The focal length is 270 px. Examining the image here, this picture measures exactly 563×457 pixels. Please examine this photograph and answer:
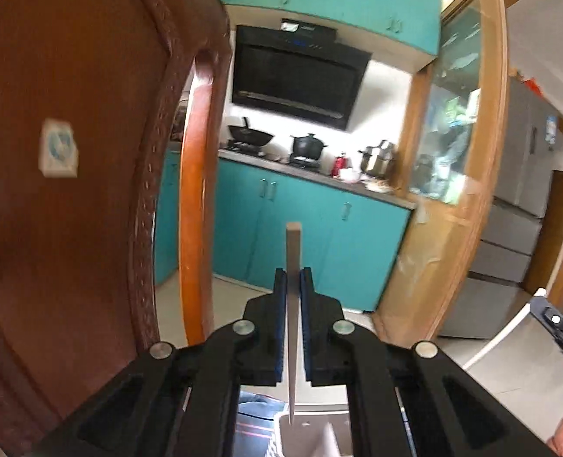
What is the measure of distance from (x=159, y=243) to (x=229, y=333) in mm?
1288

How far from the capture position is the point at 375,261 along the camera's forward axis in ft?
5.06

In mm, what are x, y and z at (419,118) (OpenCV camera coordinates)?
(984, -770, 1597)

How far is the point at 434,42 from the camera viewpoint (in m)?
1.22

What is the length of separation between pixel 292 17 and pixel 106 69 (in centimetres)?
177.9

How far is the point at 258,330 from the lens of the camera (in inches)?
3.50

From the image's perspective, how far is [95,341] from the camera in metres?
0.13

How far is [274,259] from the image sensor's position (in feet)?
5.20

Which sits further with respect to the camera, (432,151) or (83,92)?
(432,151)

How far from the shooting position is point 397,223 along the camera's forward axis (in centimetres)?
147.1

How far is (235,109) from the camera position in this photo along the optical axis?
1.79m

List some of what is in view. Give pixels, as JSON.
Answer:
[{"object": "white holder", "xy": [302, 456]}]

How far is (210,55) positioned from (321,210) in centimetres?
129.7

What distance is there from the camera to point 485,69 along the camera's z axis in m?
0.80

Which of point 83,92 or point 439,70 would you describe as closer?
point 83,92

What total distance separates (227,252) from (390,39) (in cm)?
171.3

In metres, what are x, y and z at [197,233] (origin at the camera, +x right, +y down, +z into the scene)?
(-0.085, 0.006, 0.262)

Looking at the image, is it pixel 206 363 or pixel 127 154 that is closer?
pixel 206 363
